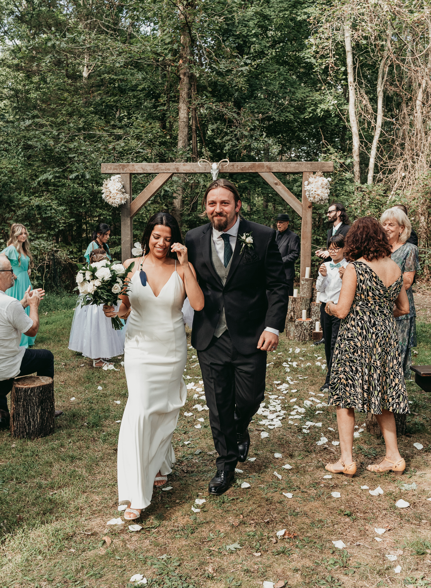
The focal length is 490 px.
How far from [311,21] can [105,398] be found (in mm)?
13746

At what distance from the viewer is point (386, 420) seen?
13.5 ft

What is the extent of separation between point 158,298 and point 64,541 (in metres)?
1.78

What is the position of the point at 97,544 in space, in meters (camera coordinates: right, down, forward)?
(-0.79, 1.66, 3.28)

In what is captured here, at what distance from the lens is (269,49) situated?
16.2 meters

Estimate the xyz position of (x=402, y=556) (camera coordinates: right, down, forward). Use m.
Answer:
(1.17, 1.65, 3.10)

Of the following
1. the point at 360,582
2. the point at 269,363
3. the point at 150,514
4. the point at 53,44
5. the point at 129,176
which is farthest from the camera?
the point at 53,44

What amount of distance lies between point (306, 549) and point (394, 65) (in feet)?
52.8

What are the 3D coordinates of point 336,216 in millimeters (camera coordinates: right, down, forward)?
(1751, -1118, 7164)

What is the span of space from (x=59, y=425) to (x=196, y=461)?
1.81m

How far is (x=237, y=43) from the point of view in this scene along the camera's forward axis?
52.3ft

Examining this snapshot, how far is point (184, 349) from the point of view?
3.88m

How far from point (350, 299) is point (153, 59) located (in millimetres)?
12561

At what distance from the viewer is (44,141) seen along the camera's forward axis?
43.7ft

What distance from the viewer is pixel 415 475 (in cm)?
416

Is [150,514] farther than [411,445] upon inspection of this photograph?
No

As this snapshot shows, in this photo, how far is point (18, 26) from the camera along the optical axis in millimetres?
15875

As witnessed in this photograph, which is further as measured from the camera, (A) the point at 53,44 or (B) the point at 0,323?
(A) the point at 53,44

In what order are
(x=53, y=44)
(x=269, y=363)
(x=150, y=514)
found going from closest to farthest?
(x=150, y=514)
(x=269, y=363)
(x=53, y=44)

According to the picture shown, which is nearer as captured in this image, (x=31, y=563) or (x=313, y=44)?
(x=31, y=563)

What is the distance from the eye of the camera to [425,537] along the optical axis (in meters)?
3.30

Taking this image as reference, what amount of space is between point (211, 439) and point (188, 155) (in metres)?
9.15

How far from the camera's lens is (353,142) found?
644 inches
